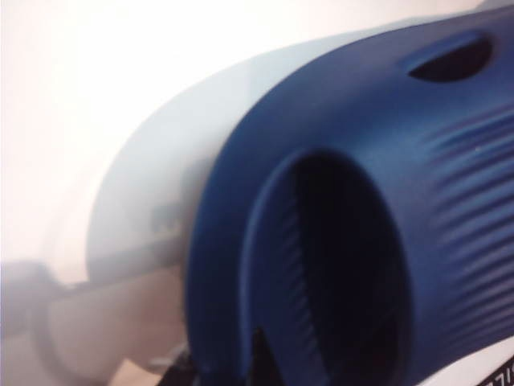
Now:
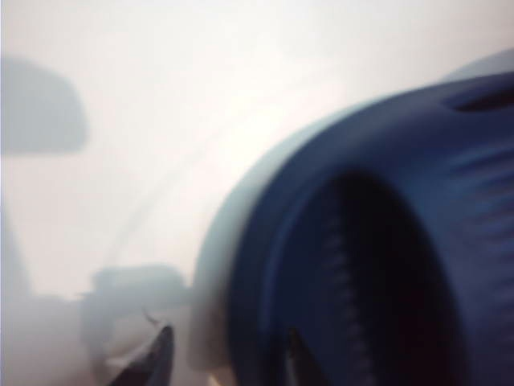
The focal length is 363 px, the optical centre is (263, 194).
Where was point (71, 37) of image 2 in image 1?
out of view
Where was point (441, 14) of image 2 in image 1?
out of view
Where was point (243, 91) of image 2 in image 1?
out of view
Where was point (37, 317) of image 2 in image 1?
out of view
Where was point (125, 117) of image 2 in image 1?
out of view
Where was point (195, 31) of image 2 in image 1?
out of view
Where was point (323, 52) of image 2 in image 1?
out of view
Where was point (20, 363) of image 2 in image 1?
out of view
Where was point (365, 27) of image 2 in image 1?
out of view
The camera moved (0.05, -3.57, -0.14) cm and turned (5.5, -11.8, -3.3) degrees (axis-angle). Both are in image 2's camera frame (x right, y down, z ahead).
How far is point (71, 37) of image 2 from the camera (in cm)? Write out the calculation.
In image 1: out of view, so can't triangulate
Depth ≈ 11.2 cm
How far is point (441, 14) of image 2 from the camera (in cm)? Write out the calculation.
In image 1: out of view, so can't triangulate
Depth ≈ 14.4 cm
